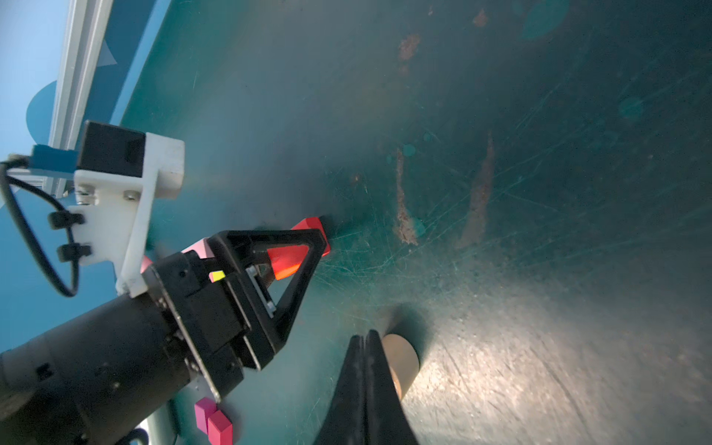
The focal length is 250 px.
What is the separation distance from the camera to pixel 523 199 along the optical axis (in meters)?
0.12

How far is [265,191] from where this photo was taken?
24.6 cm

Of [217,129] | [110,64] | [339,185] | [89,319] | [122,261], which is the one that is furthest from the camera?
[110,64]

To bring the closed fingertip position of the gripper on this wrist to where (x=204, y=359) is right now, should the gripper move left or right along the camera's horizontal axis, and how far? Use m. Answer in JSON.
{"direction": "left", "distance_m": 0.066}

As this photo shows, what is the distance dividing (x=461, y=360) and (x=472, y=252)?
60 mm

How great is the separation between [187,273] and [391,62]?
0.525 ft

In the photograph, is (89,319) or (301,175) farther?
(301,175)

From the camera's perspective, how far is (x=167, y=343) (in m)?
0.11

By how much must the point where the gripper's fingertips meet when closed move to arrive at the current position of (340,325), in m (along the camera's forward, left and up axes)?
(0.103, 0.012, -0.039)

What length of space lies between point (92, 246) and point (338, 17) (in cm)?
19.9

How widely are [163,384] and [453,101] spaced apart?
0.630 feet

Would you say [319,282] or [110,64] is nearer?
[319,282]

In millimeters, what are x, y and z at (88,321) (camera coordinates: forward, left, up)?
(101, 109, -44)

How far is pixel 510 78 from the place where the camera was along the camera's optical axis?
4.92 inches

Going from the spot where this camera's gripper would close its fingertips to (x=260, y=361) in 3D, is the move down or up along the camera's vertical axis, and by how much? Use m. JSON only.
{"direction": "down", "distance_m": 0.020}

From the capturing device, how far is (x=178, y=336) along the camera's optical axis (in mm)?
114

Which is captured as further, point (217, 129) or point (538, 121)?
point (217, 129)

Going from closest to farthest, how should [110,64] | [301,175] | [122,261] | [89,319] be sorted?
[89,319] < [122,261] < [301,175] < [110,64]

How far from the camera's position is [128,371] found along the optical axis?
0.330 feet

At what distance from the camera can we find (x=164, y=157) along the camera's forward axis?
0.462 feet

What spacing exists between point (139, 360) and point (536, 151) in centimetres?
19.6

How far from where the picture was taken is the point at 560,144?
115mm

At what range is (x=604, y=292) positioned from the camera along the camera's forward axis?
10.9cm

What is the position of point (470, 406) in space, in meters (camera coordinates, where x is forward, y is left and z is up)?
(0.144, -0.065, -0.109)

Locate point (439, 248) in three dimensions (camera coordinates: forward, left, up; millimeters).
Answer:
(150, -49, -25)

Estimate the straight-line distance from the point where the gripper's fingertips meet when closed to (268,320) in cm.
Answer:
5.2

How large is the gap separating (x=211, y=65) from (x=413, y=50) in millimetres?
259
